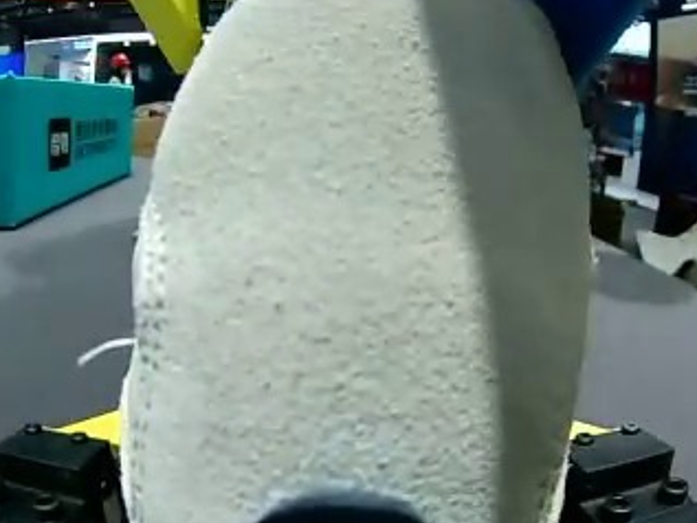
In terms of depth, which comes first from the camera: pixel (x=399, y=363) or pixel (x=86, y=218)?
pixel (x=399, y=363)
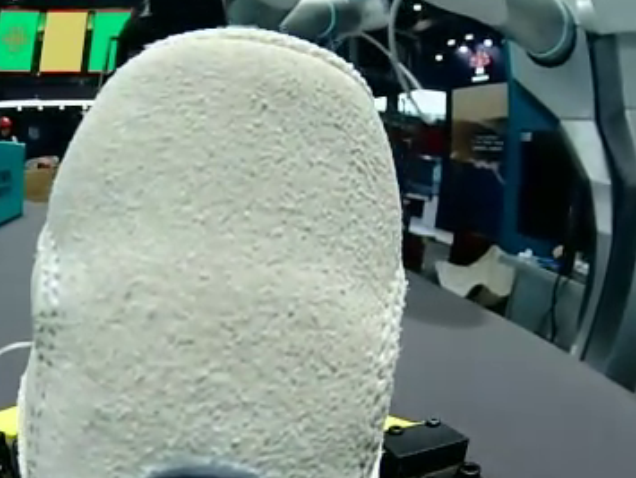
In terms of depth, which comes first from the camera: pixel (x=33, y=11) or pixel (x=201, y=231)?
pixel (x=201, y=231)
